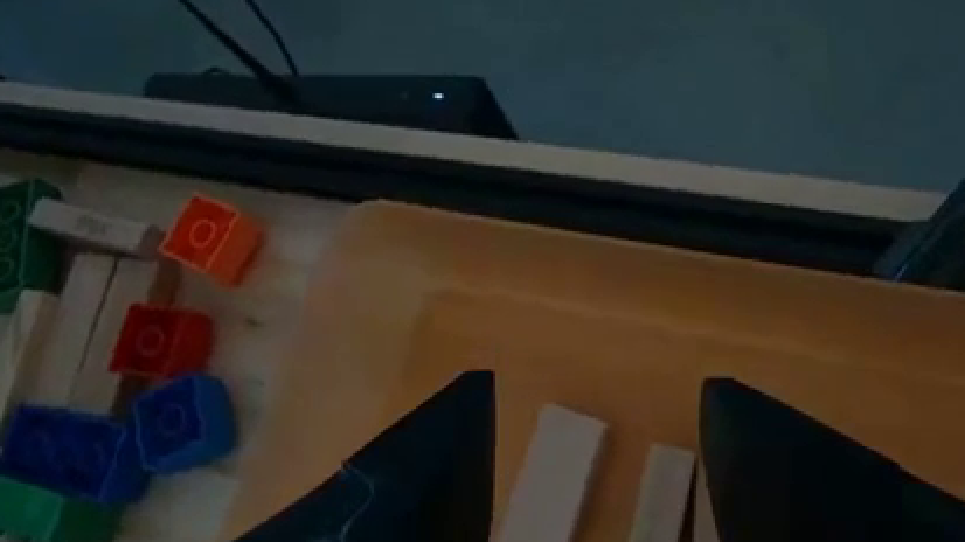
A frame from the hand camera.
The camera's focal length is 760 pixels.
The small blue block at (183, 410) should sit in the middle of the final image. Adding canvas is not allowed, only trimming: which side, left or right?
(a) right
(b) left
a
Would panning the wrist camera slightly right bring the small blue block at (183, 410) nearer the image centre?
(a) no
(b) yes
a
